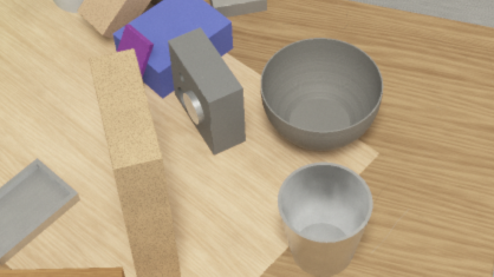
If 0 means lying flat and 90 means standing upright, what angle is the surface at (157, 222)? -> about 90°
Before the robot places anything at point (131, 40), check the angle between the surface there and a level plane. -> about 60°
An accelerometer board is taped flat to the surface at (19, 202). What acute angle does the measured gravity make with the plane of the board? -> about 90°
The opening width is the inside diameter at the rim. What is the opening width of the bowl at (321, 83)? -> about 0.122 m
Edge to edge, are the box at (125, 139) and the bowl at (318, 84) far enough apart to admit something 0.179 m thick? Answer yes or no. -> no
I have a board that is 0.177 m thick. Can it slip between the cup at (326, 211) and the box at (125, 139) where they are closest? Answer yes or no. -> no
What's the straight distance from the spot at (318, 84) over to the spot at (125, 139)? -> about 0.331 m
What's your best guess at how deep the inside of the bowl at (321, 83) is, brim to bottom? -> about 0.066 m
